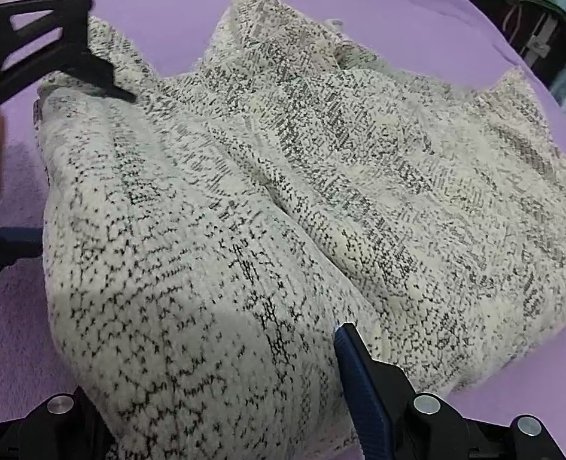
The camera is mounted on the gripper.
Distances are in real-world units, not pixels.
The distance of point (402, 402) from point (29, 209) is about 269 millimetres.
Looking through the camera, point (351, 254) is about 179 millimetres away.
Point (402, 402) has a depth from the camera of 82 millimetres.
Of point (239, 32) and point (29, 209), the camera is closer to point (29, 209).
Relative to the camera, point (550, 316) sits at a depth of 197 millimetres.
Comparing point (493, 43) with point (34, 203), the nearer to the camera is point (34, 203).
